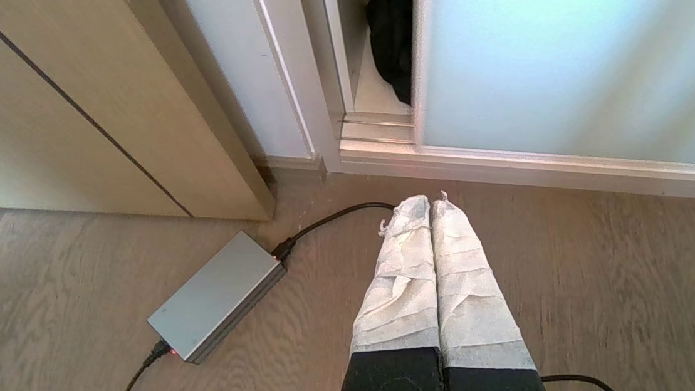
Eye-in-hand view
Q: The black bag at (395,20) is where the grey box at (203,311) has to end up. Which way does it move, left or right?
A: right
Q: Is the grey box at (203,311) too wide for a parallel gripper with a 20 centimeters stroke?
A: no
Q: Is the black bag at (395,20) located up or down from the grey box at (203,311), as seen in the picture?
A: up
